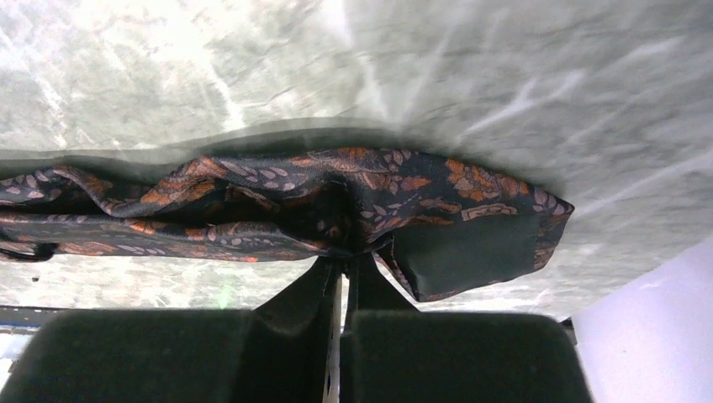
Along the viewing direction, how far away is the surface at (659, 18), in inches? 2.5 in
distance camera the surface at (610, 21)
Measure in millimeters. 64 mm
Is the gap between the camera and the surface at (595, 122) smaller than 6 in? yes
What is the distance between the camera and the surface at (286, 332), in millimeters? 41 mm
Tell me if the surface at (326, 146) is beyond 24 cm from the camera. no
